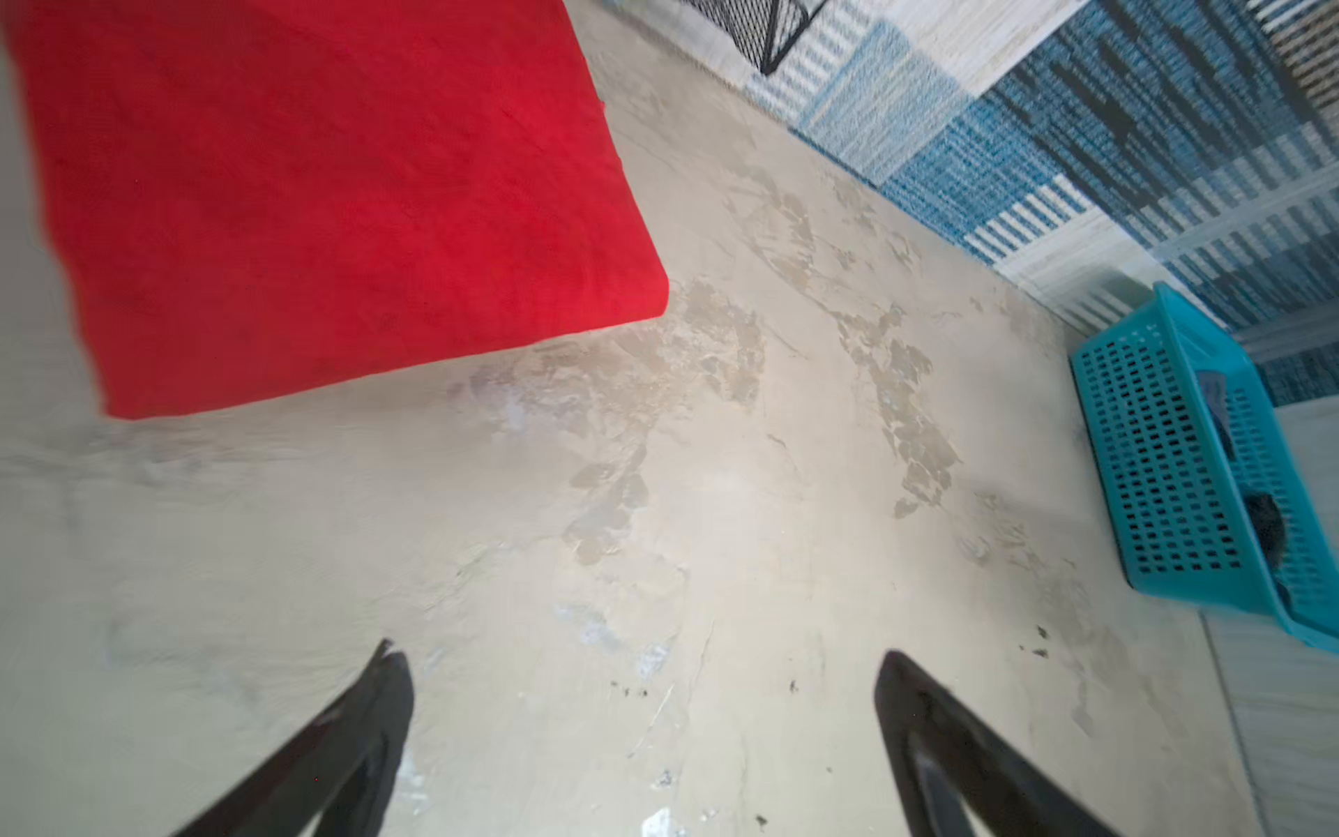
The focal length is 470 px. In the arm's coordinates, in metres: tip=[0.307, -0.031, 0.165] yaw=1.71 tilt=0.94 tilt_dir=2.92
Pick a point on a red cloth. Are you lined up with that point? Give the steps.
Red cloth: at (337, 187)
Spot straight below the gripper: (495, 641)
Gap right in the image ≈ -0.096 m
Gap up in the image ≈ 0.170 m
Image right, in the arm's axes = (cos(yaw), sin(yaw)) = (cos(1.71), sin(1.71)) = (-0.139, 0.990)
Image up, in the arm's axes = (-sin(yaw), cos(yaw)) = (-0.990, -0.139)
Move = gap right × image right + gap up × image up = -0.096 × (-0.139, 0.990) + 0.170 × (-0.990, -0.139) = (-0.155, -0.119) m
Goal = tip + move = (0.307, -0.031) + (-0.155, -0.119) = (0.152, -0.150) m
Distance to move = √((-0.155)² + (-0.119)²) = 0.195 m
Lined up (within 0.02 m)? 0.195 ≥ 0.02, so no
